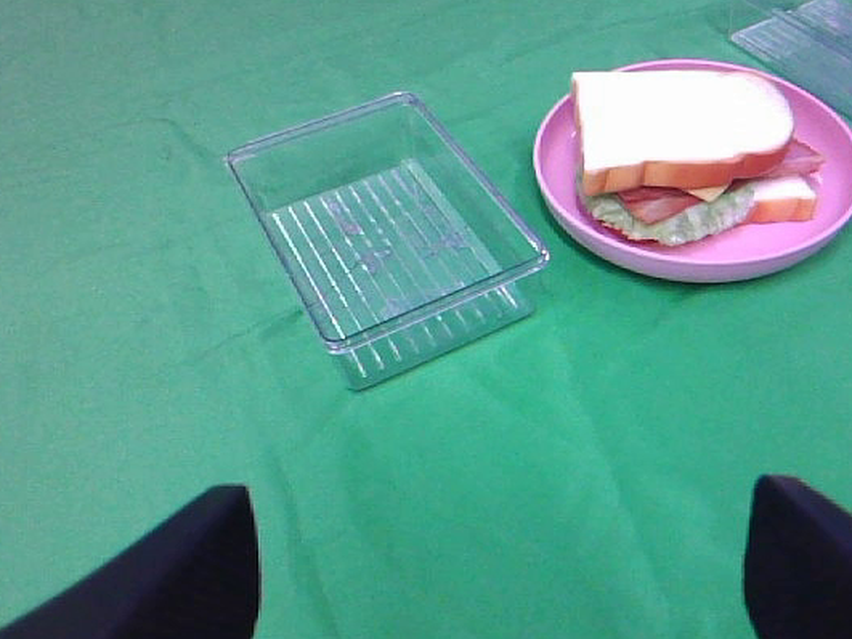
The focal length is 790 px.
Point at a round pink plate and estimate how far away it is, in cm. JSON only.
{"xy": [746, 251], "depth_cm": 49.1}
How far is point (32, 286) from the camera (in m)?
0.503
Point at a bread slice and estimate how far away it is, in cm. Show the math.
Location: (685, 129)
Edges: (579, 134), (794, 121)
Apparent size = √((794 − 579)² + (134 − 121)²) = 215 px
Real size ≈ 13.3 cm
Depth = focal length × real size ÷ apparent size = 790 × 13.3 ÷ 215 = 48.9 cm
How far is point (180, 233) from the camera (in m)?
0.530
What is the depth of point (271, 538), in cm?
38.3
